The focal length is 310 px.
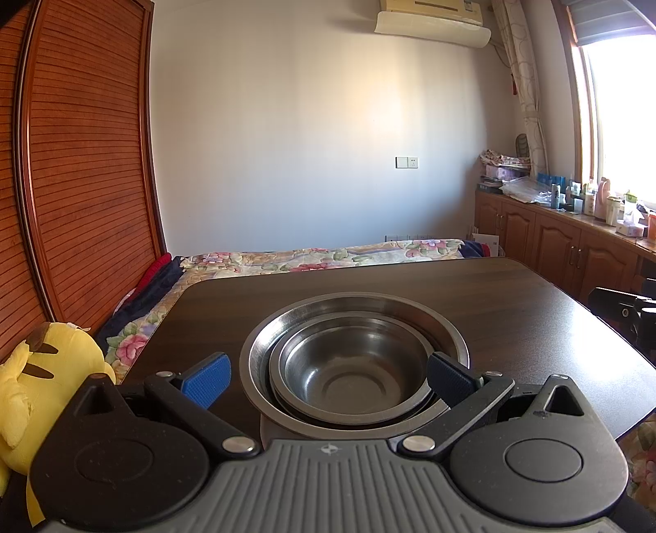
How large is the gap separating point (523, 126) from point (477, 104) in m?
0.430

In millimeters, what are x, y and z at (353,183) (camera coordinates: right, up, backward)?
(166, 746, -2172)

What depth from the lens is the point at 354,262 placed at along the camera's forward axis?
4.703ft

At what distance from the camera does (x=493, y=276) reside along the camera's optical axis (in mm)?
522

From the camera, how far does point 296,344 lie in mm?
271

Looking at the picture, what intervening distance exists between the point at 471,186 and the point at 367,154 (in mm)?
891

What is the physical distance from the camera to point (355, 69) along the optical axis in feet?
6.011

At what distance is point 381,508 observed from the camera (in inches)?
1.73

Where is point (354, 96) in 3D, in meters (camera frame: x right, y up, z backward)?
(0.172, 1.371, -1.918)

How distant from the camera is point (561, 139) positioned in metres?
1.477

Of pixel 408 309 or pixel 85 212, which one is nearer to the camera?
pixel 408 309

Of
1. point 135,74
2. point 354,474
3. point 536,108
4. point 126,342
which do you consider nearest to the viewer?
point 354,474

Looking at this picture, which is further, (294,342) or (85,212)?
(85,212)

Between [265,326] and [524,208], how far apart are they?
1.948 metres

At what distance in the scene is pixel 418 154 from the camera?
2.103m

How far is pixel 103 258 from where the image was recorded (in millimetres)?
848

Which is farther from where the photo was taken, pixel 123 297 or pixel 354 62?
pixel 354 62

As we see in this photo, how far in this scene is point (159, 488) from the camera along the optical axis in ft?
0.139

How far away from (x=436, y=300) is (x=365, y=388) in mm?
243

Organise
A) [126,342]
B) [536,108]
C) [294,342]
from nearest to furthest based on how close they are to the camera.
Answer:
[294,342] < [126,342] < [536,108]

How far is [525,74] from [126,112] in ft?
8.074

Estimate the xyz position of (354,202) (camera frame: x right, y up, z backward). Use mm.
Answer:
(180, 614, -2226)

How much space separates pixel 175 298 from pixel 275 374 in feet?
3.138
